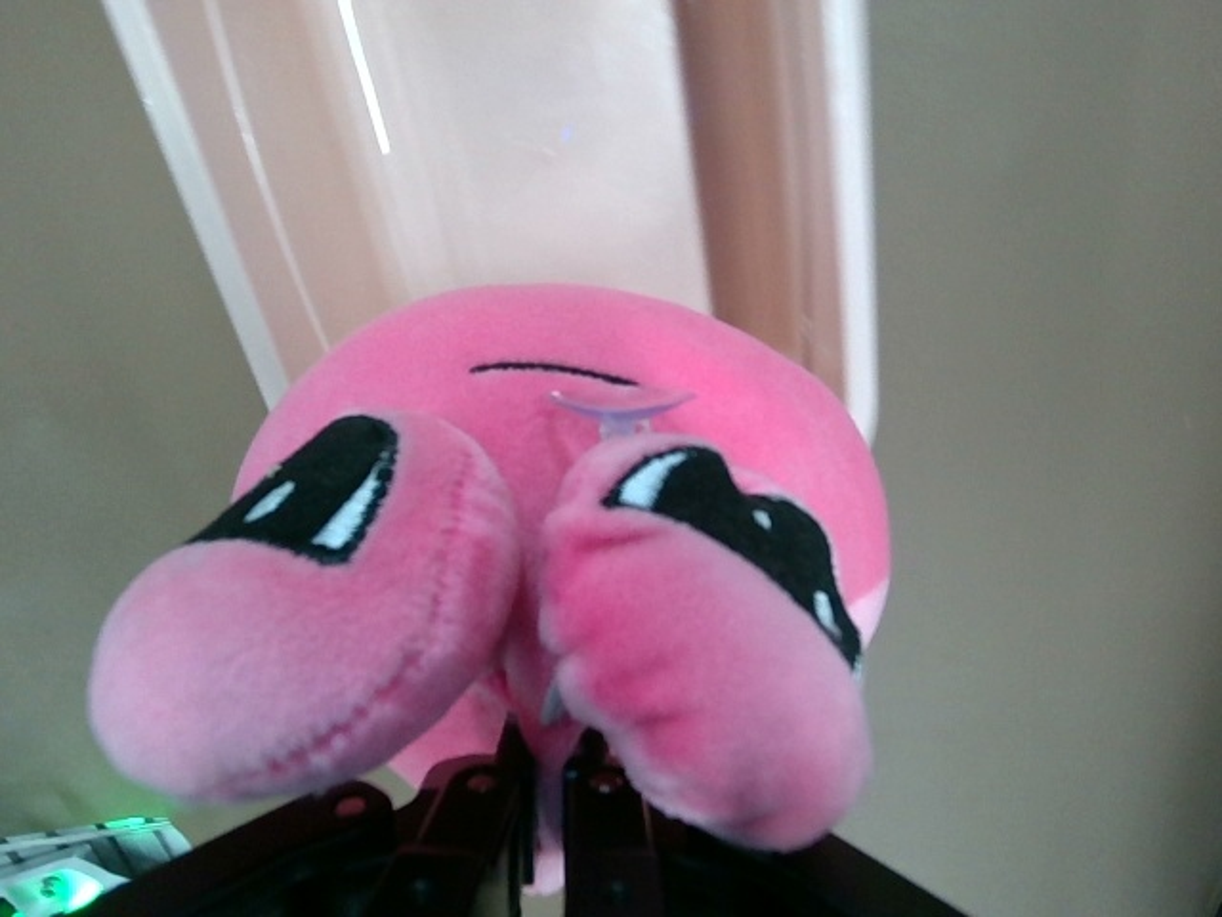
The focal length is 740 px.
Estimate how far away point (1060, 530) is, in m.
0.504
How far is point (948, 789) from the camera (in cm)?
60.4
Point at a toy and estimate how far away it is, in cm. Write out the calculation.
Position in the image: (440, 562)
Endpoints: (235, 501), (858, 661)
Size in pixels = √((858 − 235)² + (661 − 501)²) = 643 px
Physical size ≈ 9.4 cm
Depth = focal length × physical size / size in pixels = 740 × 9.4 / 643 = 10.8 cm
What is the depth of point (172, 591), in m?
0.096
